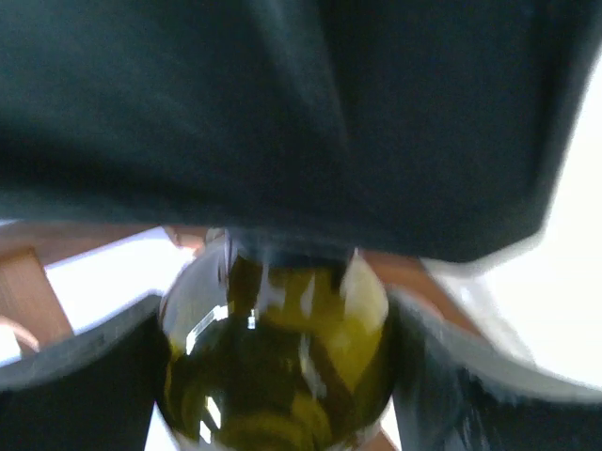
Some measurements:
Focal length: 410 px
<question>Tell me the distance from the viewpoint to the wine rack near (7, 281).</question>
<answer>Roughly 20 cm.</answer>
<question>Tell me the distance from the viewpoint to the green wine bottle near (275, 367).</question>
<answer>Roughly 9 cm.</answer>
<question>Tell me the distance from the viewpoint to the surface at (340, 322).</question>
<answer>Roughly 9 cm.</answer>
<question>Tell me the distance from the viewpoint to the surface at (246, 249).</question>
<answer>Roughly 9 cm.</answer>
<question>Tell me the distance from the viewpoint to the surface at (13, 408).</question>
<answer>Roughly 6 cm.</answer>
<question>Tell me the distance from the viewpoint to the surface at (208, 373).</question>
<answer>Roughly 9 cm.</answer>
